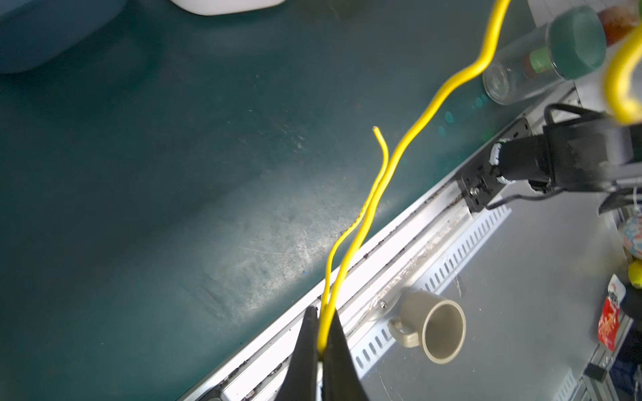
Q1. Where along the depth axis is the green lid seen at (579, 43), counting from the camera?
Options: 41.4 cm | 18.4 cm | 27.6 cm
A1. 27.6 cm

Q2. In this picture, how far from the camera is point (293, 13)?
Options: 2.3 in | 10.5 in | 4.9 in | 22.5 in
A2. 10.5 in

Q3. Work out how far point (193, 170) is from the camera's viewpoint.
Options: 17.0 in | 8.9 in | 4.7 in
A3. 8.9 in

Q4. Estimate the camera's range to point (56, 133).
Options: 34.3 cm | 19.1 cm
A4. 19.1 cm

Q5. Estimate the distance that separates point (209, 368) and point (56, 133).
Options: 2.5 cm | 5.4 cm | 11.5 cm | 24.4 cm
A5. 24.4 cm

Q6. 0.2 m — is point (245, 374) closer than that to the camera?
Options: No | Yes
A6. No

